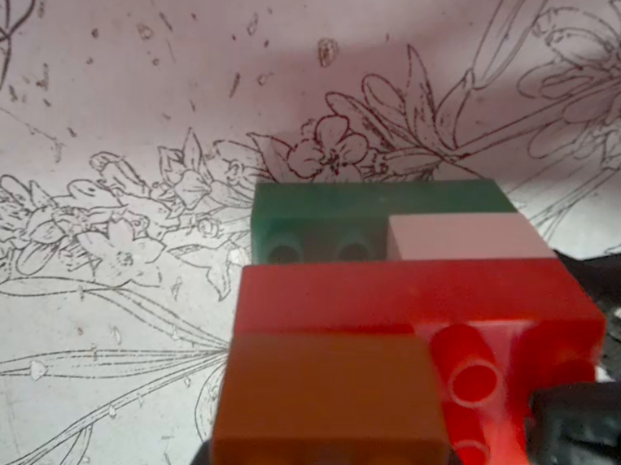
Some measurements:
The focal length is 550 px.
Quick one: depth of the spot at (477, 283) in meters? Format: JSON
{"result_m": 0.101}
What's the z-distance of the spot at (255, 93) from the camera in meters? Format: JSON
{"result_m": 0.133}
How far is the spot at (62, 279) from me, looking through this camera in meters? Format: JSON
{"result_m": 0.156}
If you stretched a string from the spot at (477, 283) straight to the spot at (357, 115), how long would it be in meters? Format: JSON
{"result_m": 0.054}
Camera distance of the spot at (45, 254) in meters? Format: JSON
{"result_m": 0.152}
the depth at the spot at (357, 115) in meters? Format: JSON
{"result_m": 0.136}
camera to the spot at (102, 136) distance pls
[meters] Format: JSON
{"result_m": 0.137}
